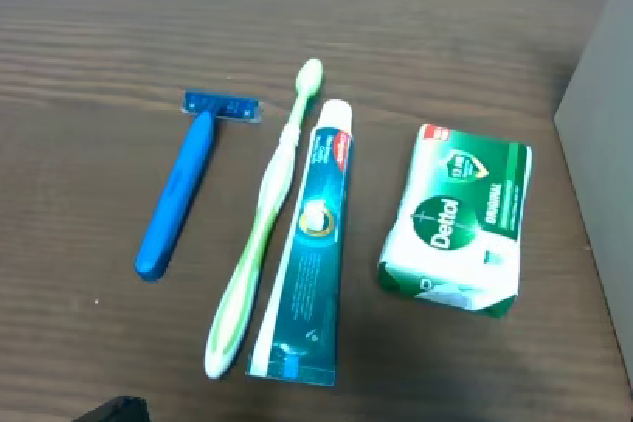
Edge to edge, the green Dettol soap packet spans 51 millimetres.
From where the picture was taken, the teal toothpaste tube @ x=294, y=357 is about 197 millimetres away.
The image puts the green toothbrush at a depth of 204 millimetres.
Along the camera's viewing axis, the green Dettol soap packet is 203 millimetres out.
